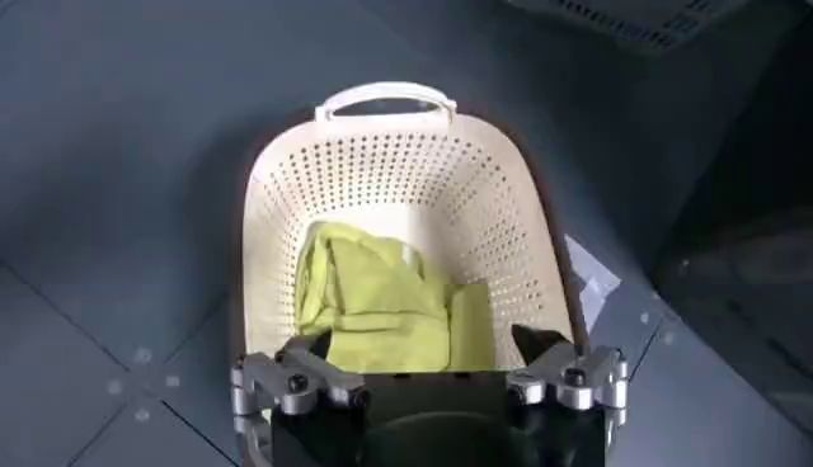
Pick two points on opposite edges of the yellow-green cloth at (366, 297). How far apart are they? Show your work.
Real span ≈ 25.3 cm
Edges: (295, 297), (487, 297)
Apparent span = 487 - 295 = 192 px
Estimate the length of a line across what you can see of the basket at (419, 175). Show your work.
Real span ≈ 29.5 cm
Edges: (243, 213), (555, 231)
Apparent span = √((555 - 243)² + (231 - 213)²) = 313 px
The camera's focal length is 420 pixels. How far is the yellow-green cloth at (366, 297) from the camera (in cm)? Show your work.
Distance from the camera = focal length · real span / apparent span = 420 · 25.3 / 192 = 55.3 cm
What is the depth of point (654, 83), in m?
0.776
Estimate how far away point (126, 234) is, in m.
0.575
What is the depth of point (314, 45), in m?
0.704
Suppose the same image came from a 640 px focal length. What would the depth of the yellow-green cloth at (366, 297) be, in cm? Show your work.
Distance from the camera = focal length · real span / apparent span = 640 · 25.3 / 192 = 84.3 cm
